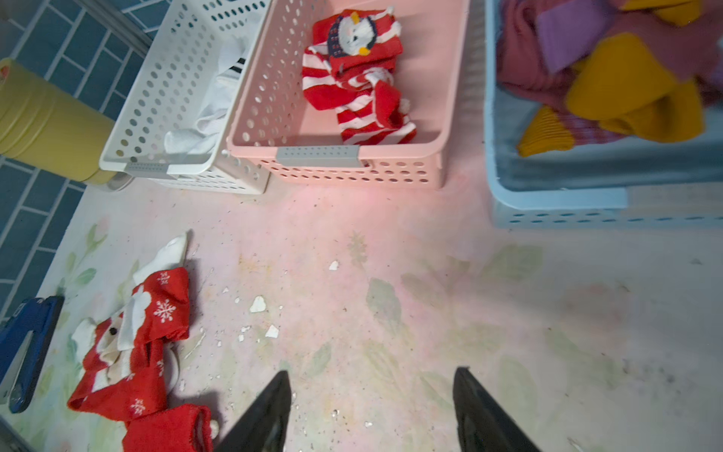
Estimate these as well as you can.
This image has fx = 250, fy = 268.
how far forward must the claw go to be level with the pink basket at [277, 121]
Say it as you would aloud. Twenty-six centimetres.
how to center the jaws on the pink basket at [277, 121]? left or right, up or down, how much
Say it as you would aloud. Left by eleven centimetres / up by six centimetres.
The blue basket at [659, 190], left of the hand or right of it? Right.
I'd like the distance from the camera to the blue basket at [659, 190]. Say it as you would aloud. Thirteen centimetres.
How far do you have to raise or lower the gripper, in its own frame, to point straight at the blue basket at [659, 190]? Say it as you would aloud. Up by five centimetres.
